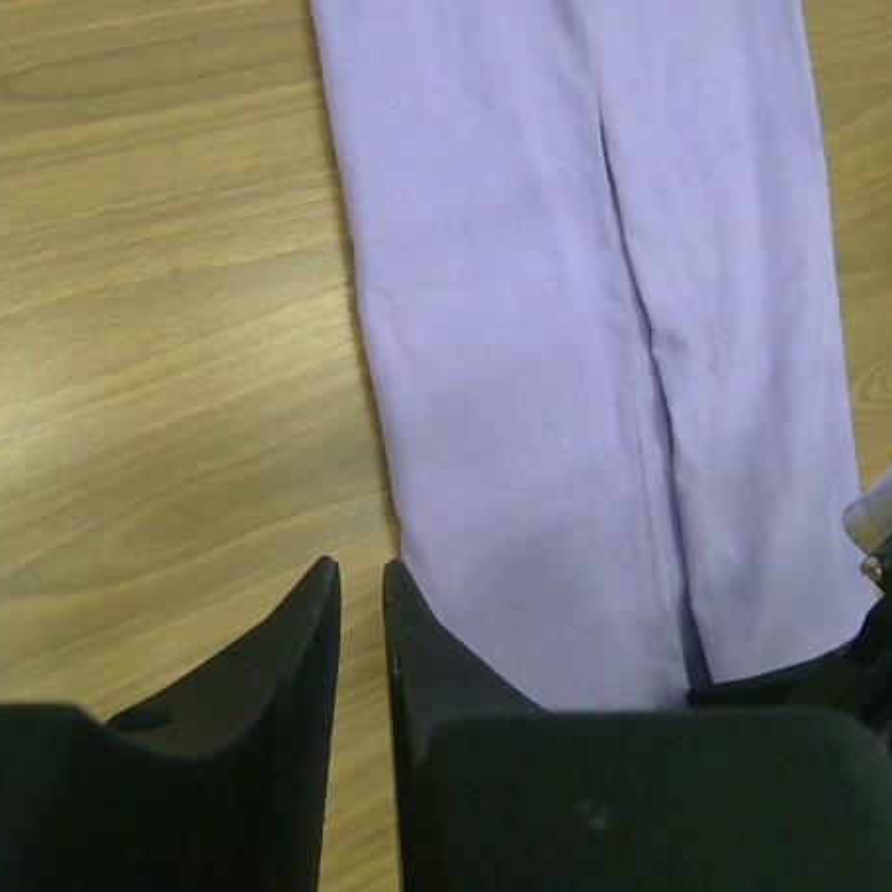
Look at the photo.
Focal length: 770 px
fingertip distance (the lavender cloth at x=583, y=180) (centimeters): 22.9
